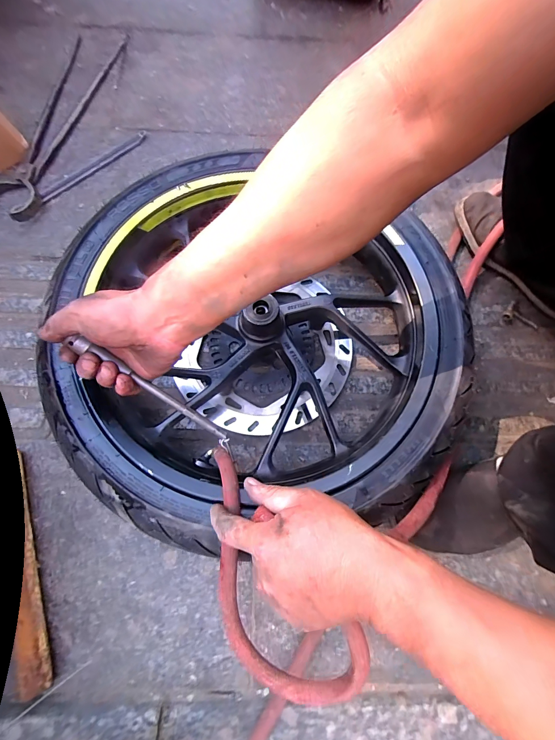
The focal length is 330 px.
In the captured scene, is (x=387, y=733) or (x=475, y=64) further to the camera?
(x=387, y=733)

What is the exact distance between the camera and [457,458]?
0.494 meters

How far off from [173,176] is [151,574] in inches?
21.77

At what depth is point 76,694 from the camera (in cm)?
40.5

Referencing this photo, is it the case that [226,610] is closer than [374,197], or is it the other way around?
[374,197]

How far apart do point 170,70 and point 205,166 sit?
0.447 metres

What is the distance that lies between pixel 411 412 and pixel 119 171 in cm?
67.0

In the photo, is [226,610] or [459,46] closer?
[459,46]

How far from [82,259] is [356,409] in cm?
43.8

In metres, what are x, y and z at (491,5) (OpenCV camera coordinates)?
(0.103, -0.175, 0.158)

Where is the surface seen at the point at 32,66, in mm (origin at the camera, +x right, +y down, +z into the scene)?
(-520, -643, 699)

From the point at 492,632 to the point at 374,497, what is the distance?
15.5 centimetres

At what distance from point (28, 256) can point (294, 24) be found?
820 millimetres

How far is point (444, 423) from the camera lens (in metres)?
0.378

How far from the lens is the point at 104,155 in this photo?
0.635 m

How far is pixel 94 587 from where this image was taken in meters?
0.438

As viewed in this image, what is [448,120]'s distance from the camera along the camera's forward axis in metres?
0.209

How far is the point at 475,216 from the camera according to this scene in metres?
0.565

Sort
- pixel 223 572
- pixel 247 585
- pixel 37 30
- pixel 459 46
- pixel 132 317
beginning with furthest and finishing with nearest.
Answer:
pixel 37 30, pixel 247 585, pixel 223 572, pixel 132 317, pixel 459 46

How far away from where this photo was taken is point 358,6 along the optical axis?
0.799 meters

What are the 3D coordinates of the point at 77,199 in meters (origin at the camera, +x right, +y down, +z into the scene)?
(-0.365, -0.311, 0.602)

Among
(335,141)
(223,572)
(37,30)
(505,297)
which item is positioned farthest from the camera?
(37,30)

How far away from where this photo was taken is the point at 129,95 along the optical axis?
2.269 feet
